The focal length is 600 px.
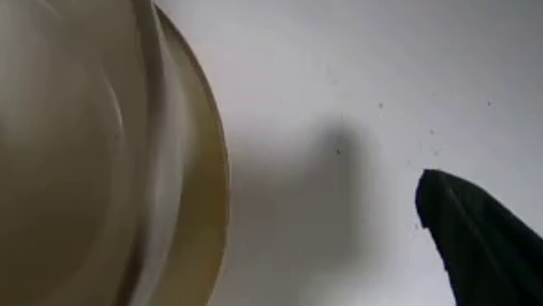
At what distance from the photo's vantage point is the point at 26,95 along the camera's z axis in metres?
0.156

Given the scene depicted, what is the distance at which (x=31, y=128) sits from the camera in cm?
15.6

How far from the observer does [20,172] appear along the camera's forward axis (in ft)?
0.511

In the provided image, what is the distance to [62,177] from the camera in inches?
6.18
